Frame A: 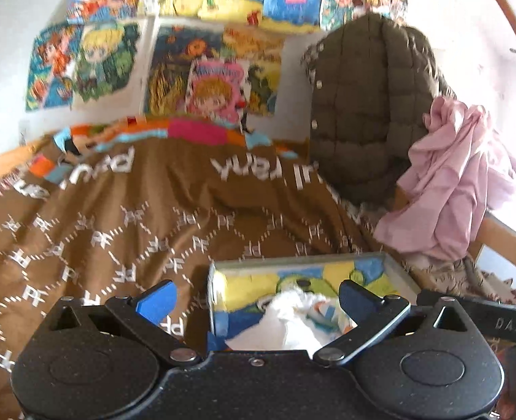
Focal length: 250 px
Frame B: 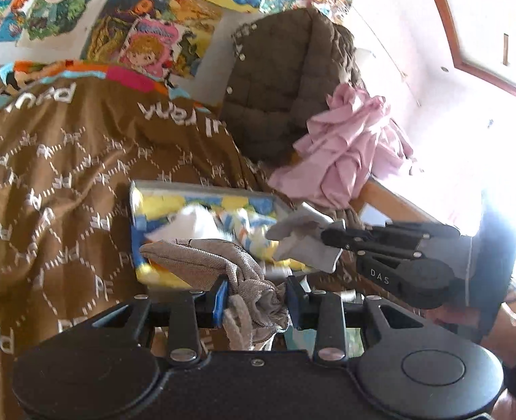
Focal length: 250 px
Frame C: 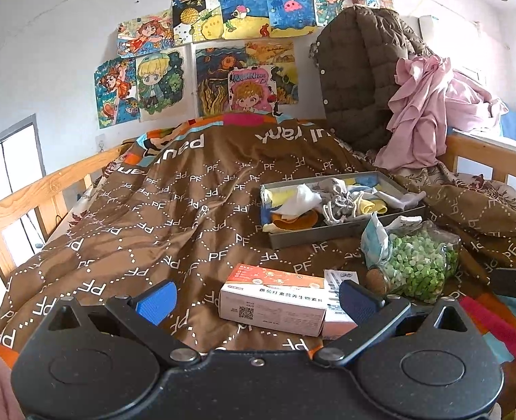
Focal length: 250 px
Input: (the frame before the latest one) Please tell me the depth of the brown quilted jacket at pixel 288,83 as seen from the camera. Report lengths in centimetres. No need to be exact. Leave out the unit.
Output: 79
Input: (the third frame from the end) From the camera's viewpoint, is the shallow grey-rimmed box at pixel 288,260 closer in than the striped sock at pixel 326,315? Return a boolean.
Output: False
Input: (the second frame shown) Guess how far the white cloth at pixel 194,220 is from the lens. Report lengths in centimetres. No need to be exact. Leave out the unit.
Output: 33
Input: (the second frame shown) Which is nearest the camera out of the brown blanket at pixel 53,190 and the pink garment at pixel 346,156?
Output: brown blanket
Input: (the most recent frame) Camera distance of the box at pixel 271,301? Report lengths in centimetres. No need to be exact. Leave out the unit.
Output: 28
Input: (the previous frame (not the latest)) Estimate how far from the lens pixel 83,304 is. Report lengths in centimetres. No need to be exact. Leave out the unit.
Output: 20
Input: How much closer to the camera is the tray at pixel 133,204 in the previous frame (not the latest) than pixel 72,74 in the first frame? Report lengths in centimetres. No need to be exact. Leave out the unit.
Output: 30
